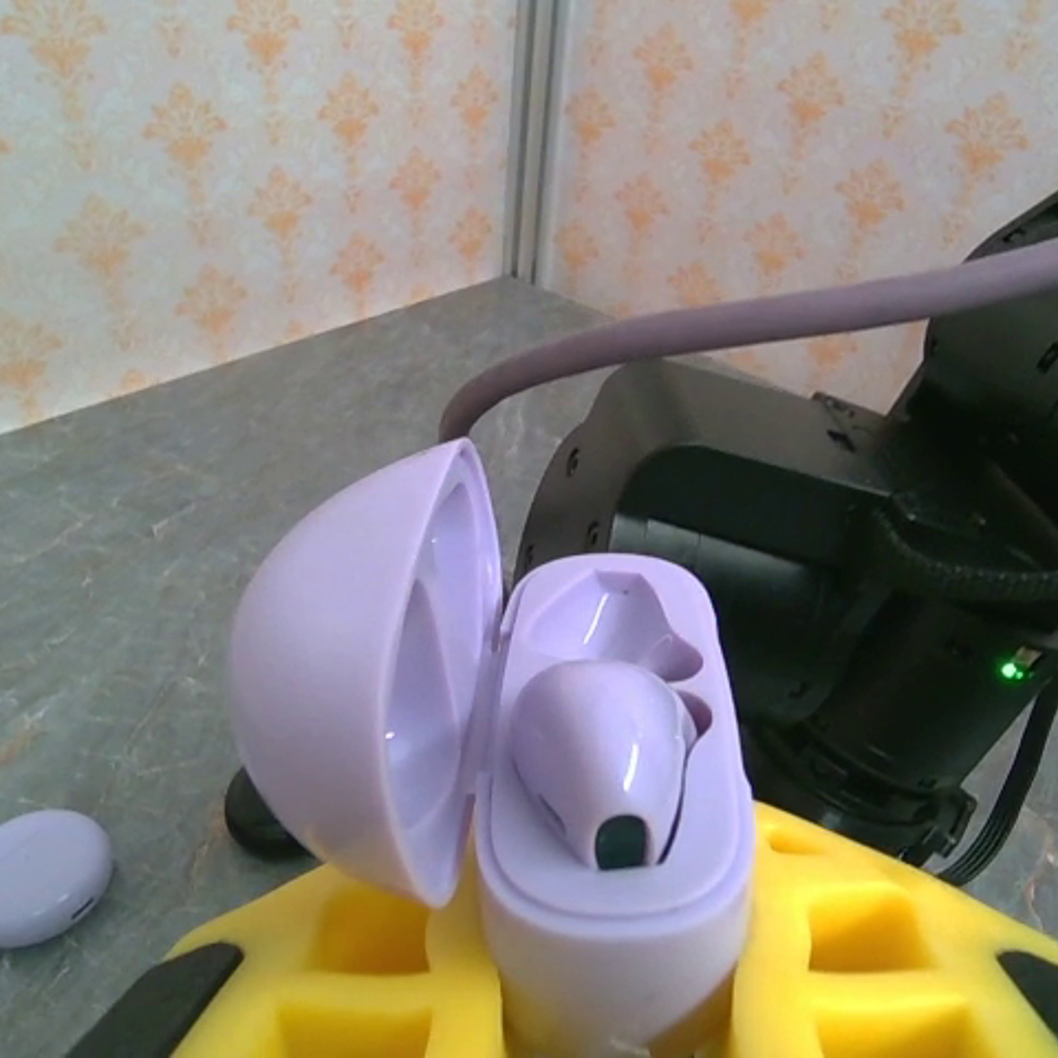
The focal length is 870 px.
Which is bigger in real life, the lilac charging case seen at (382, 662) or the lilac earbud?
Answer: lilac charging case
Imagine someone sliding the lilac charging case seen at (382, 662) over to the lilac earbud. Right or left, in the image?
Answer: right
